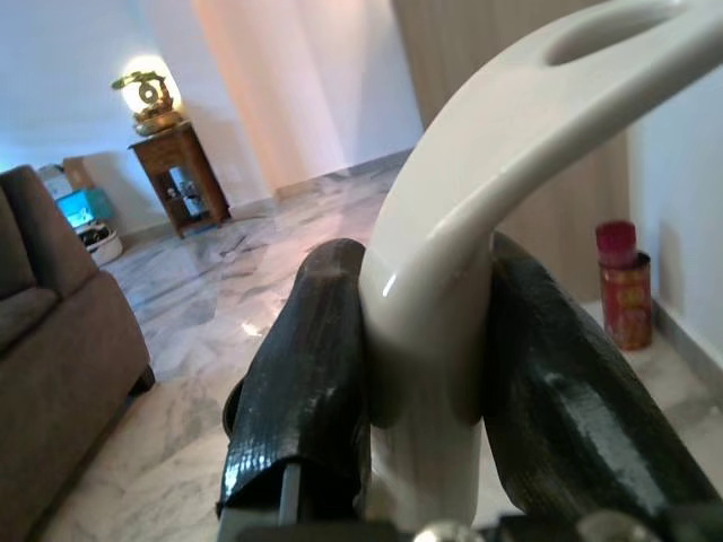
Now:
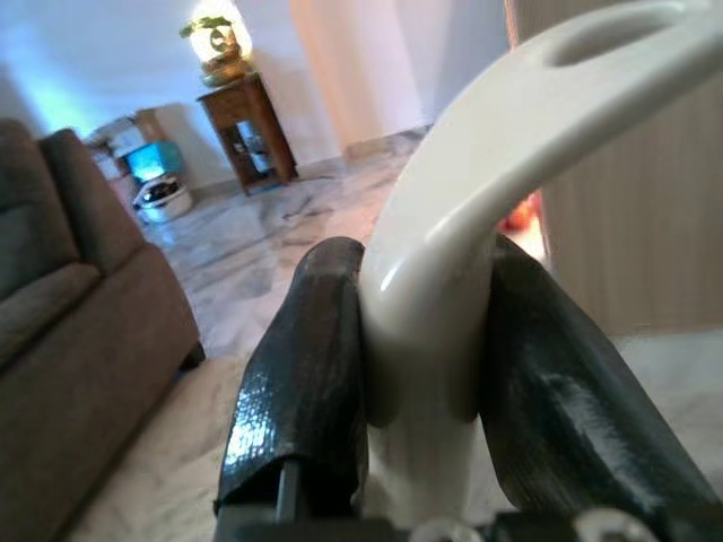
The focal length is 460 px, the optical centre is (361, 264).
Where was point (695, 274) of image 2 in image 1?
[559, 261]
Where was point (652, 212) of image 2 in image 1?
[523, 214]
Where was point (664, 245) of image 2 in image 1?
[535, 239]
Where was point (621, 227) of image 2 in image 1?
[503, 227]
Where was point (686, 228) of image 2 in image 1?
[548, 225]
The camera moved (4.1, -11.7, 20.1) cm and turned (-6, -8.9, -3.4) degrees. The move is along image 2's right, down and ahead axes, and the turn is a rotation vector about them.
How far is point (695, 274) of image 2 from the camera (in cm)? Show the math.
Match in image 1: (559, 261)
Lens distortion: small
Without the rotation = (559, 261) rotated by (6, 8.9, 3.4) degrees = (653, 225)
Parallax in y = 225 - 274 = -49 px
Pixels from centre = 225 - 264 = -39 px
Depth = (focal length × move down - pixels from centre × move ahead) / parallax = (460 × (-11.7) - (-39) × 20.1) / (-49) = (-5382 - (-783.9)) / (-49) = -4598.1 / (-49) = 93.8 cm
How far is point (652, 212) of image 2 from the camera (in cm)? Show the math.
Match in image 1: (523, 214)
Lens distortion: small
Without the rotation = (523, 214) rotated by (6, 8.9, 3.4) degrees = (617, 172)
Parallax in y = 172 - 212 = -40 px
Pixels from centre = 172 - 264 = -92 px
Depth = (focal length × move down - pixels from centre × move ahead) / parallax = (460 × (-11.7) - (-92) × 20.1) / (-40) = (-5382 - (-1849.2)) / (-40) = -3532.8 / (-40) = 88.3 cm
